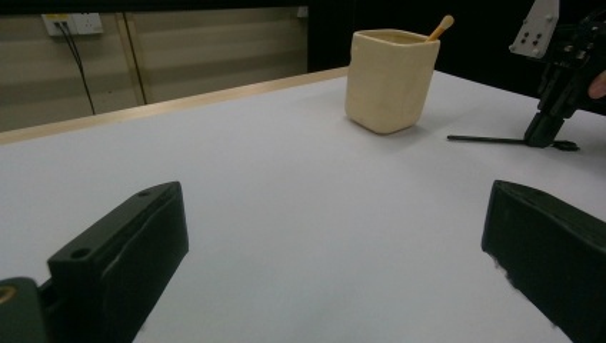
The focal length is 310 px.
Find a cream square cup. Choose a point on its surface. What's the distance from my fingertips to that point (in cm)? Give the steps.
Where the fingertips would meet: pixel (329, 192), depth ≈ 11.4 cm
Cream square cup: pixel (392, 65), depth ≈ 34.1 cm
Ahead = object depth − fingertip depth = 34.1 − 11.4 = 22.7 cm
Right of the fingertips ≈ 8.8 cm
Down from the fingertips ≈ -12.5 cm
Straight-line distance = √(ahead² + right² + down²) = √(22.7² + 8.8² + (-12.5)²) = 27.4 cm
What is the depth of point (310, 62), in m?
1.522
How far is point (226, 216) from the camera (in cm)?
25.6
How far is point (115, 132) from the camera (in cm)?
36.6
